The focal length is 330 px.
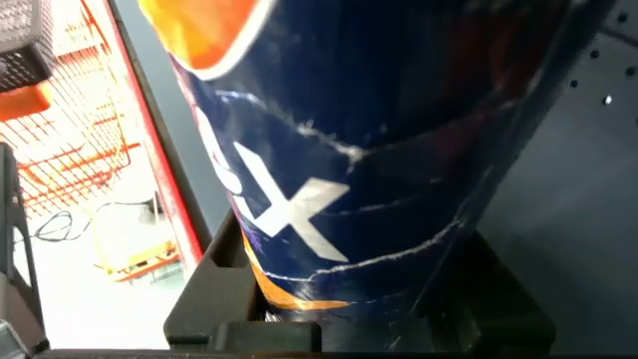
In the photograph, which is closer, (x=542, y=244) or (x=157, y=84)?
(x=542, y=244)

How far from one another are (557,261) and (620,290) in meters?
0.031

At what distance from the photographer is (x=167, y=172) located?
261 millimetres

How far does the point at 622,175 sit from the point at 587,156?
0.023 m

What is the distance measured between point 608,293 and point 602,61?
155 mm

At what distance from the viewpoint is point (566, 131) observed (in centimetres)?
26.0

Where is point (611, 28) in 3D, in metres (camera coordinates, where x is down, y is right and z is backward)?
(-0.098, 0.190, -0.221)

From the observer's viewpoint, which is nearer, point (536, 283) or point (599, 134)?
point (536, 283)

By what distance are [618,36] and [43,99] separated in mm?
745

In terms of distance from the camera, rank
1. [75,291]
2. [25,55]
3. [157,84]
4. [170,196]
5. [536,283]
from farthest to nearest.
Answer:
[75,291] > [25,55] > [157,84] > [170,196] > [536,283]

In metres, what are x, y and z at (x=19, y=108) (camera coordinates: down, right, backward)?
(-0.115, -0.503, -0.546)

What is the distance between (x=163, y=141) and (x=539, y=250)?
11.49 inches

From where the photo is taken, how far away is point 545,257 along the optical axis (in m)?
0.201

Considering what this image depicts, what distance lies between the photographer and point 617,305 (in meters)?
0.184

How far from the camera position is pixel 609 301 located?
0.185 m

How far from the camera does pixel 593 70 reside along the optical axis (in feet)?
0.776

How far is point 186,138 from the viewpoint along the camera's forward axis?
284 mm

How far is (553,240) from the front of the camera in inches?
8.19

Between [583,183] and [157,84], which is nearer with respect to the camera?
[583,183]

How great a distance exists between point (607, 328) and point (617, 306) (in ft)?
0.050

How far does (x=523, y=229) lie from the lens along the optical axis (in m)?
0.213

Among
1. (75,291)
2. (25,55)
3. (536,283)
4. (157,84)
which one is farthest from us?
(75,291)

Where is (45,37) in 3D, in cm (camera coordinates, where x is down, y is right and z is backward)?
(-22.3, -44.2, -52.5)
